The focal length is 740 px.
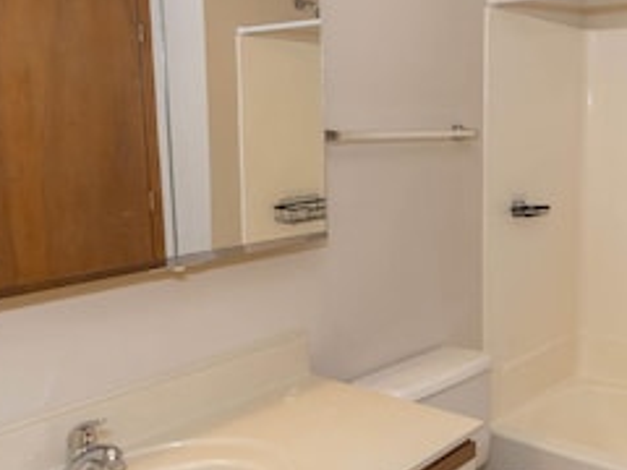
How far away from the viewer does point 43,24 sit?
4.85 ft

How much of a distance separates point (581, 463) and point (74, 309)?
1.57 metres

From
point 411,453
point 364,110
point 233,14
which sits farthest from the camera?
point 364,110

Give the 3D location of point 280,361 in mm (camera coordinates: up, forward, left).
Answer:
(-312, 1876, 64)

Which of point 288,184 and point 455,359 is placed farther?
point 455,359

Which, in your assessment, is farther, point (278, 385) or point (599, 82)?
point (599, 82)

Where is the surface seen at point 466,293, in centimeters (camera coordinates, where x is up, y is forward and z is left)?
(-20, 246, -53)

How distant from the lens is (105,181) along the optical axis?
158cm

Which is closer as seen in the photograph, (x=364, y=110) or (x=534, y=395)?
(x=364, y=110)

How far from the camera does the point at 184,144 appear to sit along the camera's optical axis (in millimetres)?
1684

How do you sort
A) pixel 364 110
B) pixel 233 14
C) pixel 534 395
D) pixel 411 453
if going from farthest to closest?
pixel 534 395, pixel 364 110, pixel 233 14, pixel 411 453

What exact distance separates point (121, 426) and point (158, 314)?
238mm

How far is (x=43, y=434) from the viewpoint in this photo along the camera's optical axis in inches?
59.5

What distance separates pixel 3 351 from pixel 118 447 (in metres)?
0.28

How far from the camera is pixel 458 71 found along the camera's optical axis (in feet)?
7.60

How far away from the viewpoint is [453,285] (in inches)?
94.6

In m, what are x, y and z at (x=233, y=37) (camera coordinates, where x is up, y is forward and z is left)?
(0.44, 1.75, 0.16)

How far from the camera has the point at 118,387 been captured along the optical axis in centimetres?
162

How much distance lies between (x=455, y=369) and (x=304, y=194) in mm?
729

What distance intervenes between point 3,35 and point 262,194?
2.06ft

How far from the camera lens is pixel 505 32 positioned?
96.7 inches

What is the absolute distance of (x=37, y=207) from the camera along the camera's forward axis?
4.89 feet

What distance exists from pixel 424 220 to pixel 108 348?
3.41 feet
